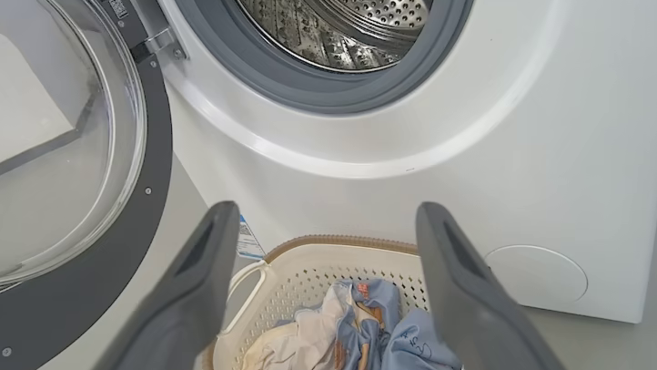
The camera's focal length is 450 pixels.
The image puts pixel (601, 17) at a depth of 0.289 meters.
The z-distance from the camera to pixel (318, 311) is 0.504 meters.
Seen from the camera, pixel (265, 313) lies at a depth of 0.540 meters.
